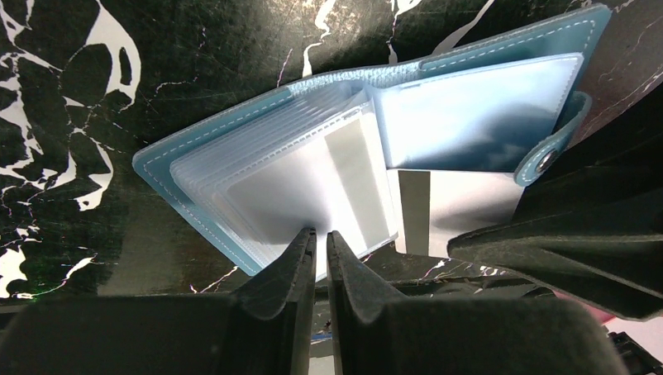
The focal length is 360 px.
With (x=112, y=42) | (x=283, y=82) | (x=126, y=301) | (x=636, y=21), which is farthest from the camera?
(x=636, y=21)

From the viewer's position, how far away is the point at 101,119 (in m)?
0.107

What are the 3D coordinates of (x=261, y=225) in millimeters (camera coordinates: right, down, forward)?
(-26, 14, 133)

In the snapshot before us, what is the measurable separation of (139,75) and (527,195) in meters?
0.154

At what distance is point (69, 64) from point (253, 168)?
5.6 centimetres

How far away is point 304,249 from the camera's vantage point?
4.62 inches

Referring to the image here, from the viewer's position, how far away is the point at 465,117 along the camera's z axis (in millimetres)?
128

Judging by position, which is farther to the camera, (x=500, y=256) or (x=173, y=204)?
(x=500, y=256)

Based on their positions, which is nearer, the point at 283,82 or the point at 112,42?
the point at 112,42

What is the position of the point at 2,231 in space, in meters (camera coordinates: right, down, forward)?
(-0.121, 0.016, 0.127)

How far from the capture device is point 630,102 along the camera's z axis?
0.192 meters

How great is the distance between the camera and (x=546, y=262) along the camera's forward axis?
0.153m

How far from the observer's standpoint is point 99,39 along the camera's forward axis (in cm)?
9.1

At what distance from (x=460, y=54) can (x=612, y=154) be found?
70mm

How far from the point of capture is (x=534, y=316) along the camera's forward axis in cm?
3.2

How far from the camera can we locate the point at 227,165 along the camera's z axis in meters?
0.112

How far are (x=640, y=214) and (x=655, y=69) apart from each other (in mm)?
108

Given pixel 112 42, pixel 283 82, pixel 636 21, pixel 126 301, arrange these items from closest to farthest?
pixel 126 301
pixel 112 42
pixel 283 82
pixel 636 21

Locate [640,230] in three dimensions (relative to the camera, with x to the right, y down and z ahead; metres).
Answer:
(0.097, 0.014, 0.113)

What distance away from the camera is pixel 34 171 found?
113 mm

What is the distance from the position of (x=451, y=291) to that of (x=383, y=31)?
0.310m

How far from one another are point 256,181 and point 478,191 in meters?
0.093

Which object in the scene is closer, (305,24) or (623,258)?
(305,24)
